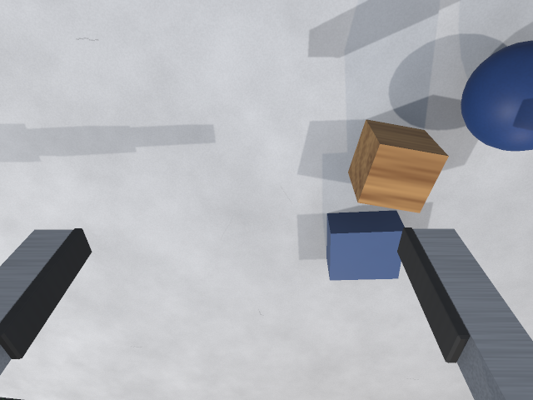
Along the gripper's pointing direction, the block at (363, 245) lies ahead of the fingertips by 6.7 cm.
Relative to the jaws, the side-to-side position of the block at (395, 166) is 6.2 cm to the right.
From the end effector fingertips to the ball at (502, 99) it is 10.9 cm.
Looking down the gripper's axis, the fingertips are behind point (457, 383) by 8.0 cm.
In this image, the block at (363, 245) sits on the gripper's right.
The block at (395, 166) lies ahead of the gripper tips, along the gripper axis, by 5.6 cm.
